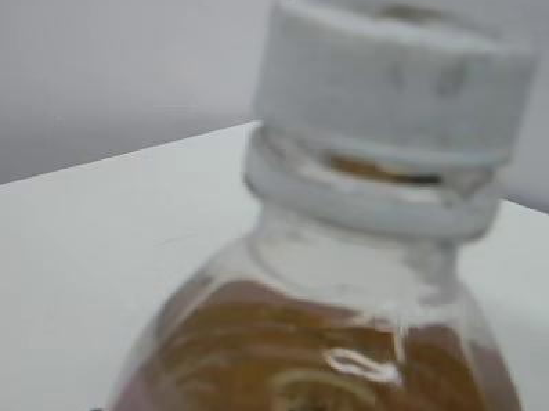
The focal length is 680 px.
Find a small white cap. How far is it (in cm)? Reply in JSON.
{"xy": [422, 67], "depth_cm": 68.5}
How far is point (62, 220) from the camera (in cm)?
49.7
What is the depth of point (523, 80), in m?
0.667
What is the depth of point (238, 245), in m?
0.501
